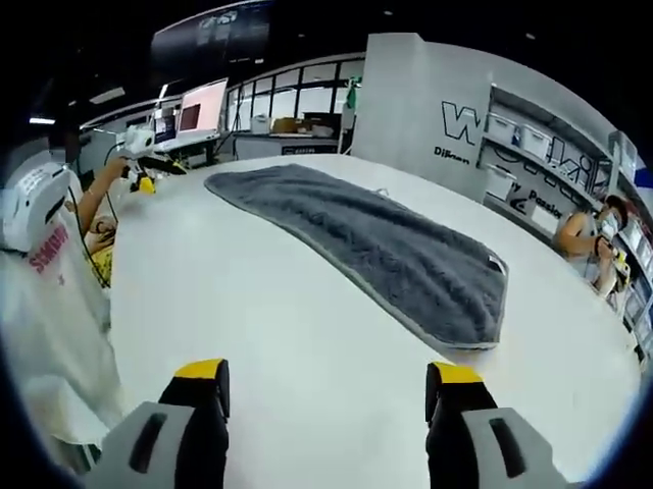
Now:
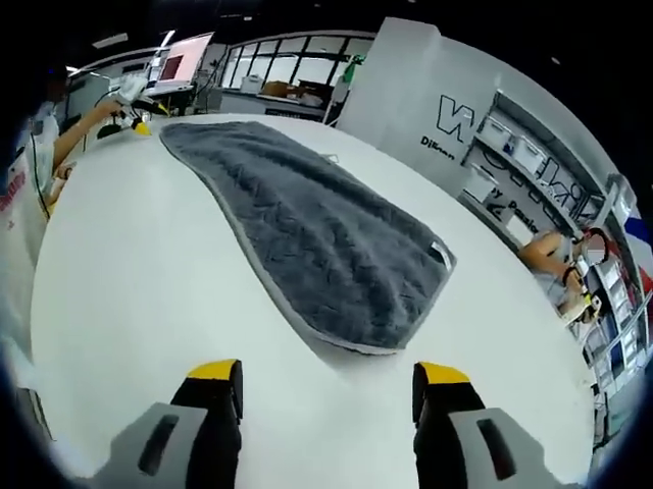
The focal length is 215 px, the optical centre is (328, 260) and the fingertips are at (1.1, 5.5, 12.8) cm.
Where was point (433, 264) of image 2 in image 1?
[493, 274]
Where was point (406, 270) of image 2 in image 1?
[479, 284]
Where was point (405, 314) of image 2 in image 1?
[492, 318]
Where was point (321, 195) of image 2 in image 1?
[398, 232]
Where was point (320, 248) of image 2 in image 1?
[422, 279]
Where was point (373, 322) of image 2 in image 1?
[475, 328]
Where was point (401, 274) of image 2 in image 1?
[479, 288]
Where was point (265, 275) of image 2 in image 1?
[394, 309]
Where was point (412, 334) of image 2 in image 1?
[499, 331]
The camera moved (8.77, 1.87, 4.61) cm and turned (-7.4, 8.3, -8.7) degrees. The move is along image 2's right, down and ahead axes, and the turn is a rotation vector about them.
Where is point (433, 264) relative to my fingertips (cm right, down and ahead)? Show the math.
In image 1: (493, 274)
Lens distortion: too large to triangulate
Estimated depth ≈ 29.1 cm
Right of the camera ≈ 15.5 cm
Down from the camera ≈ 0.6 cm
From the fingertips = (right, down, depth) - fingertips = (15.5, 0.6, 29.1) - (1.1, 5.5, 12.8) = (14.4, -4.9, 16.3) cm
Is that point where the fingertips would close? no
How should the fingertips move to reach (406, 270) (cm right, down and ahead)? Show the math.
In image 1: (479, 284)
Lens distortion: too large to triangulate
Estimated depth ≈ 25.3 cm
Right of the camera ≈ 9.7 cm
Down from the camera ≈ 1.3 cm
From the fingertips = (right, down, depth) - fingertips = (9.7, 1.3, 25.3) - (1.1, 5.5, 12.8) = (8.6, -4.2, 12.5) cm
Is that point where the fingertips would close? no
